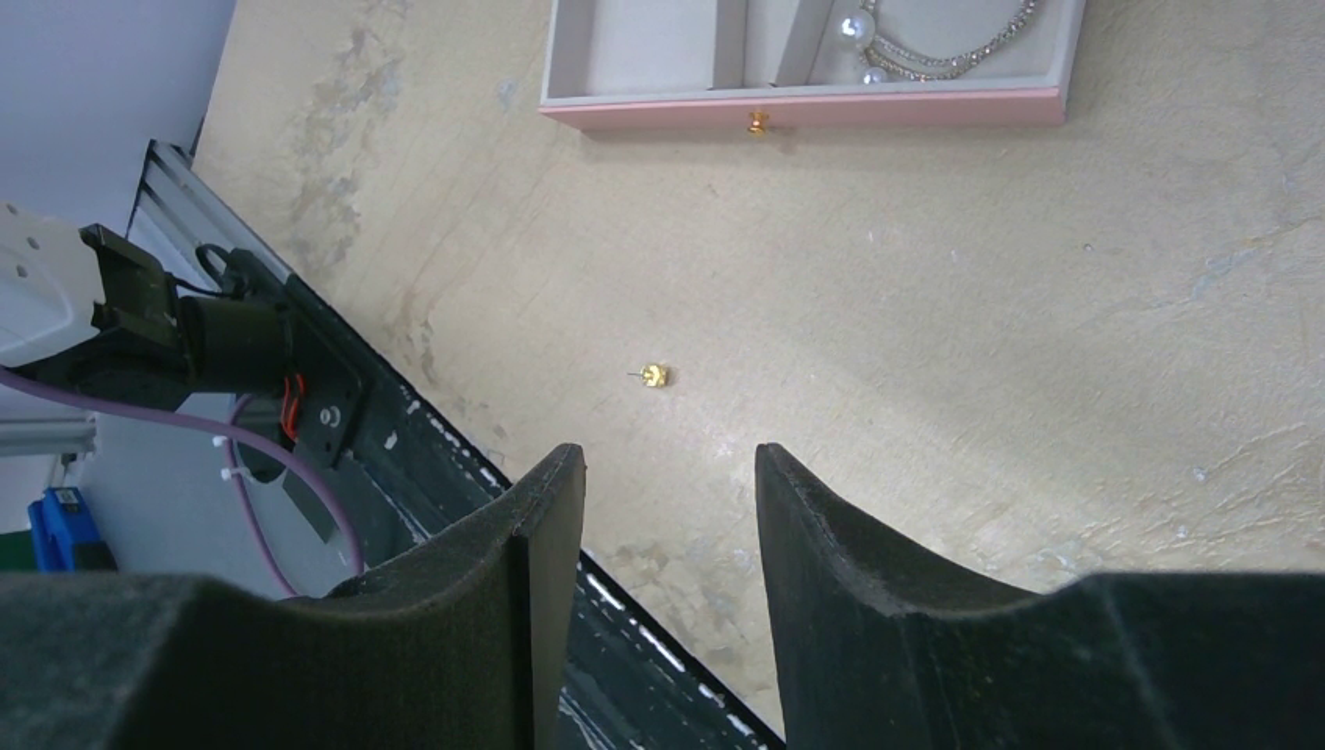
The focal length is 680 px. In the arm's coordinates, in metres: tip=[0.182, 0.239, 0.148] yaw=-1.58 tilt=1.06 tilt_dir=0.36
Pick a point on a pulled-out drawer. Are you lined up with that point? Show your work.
Pulled-out drawer: at (875, 105)
Where the gripper would land if lowered vertically: (862, 442)
Offset right in the picture ≈ 0.015 m
Offset up in the picture ≈ 0.121 m
Picture right, in the arm's axes = (cos(yaw), sin(yaw)) = (cos(-1.58), sin(-1.58)) = (-0.009, -1.000)
Picture up, in the arm's axes = (-sin(yaw), cos(yaw)) = (1.000, -0.009)
Move = offset right × picture right + offset up × picture up = 0.015 × (-0.009, -1.000) + 0.121 × (1.000, -0.009) = (0.121, -0.016) m
Target = tip + move = (0.182, 0.239) + (0.121, -0.016) = (0.303, 0.223) m
Distance to move = √(0.121² + (-0.016)²) = 0.122 m
Lined up (within 0.02 m)? 0.122 ≥ 0.02, so no
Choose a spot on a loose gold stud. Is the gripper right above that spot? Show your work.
Loose gold stud: at (655, 375)
Where the gripper would land if lowered vertically: (862, 442)
Offset right in the picture ≈ -0.096 m
Offset up in the picture ≈ 0.029 m
Picture right, in the arm's axes = (cos(yaw), sin(yaw)) = (cos(-1.58), sin(-1.58)) = (-0.009, -1.000)
Picture up, in the arm's axes = (-sin(yaw), cos(yaw)) = (1.000, -0.009)
Move = offset right × picture right + offset up × picture up = -0.096 × (-0.009, -1.000) + 0.029 × (1.000, -0.009) = (0.030, 0.096) m
Target = tip + move = (0.182, 0.239) + (0.030, 0.096) = (0.212, 0.335) m
Distance to move = √(0.030² + 0.096²) = 0.101 m
Lined up (within 0.02 m)? 0.101 ≥ 0.02, so no
